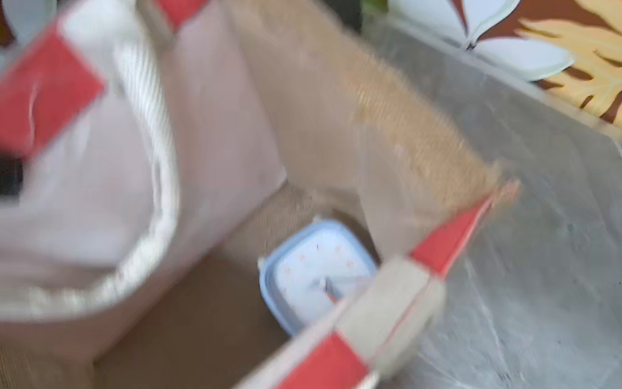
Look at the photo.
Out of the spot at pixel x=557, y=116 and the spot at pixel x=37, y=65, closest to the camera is the spot at pixel x=37, y=65.
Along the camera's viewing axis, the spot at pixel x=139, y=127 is 9.1 inches out.
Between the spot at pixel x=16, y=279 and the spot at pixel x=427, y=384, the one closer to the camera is the spot at pixel x=16, y=279.
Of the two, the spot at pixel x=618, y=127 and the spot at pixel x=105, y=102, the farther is the spot at pixel x=618, y=127.
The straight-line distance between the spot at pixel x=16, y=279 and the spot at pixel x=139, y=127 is 4.0 inches.
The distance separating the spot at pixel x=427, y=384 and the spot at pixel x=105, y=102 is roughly 11.7 inches.
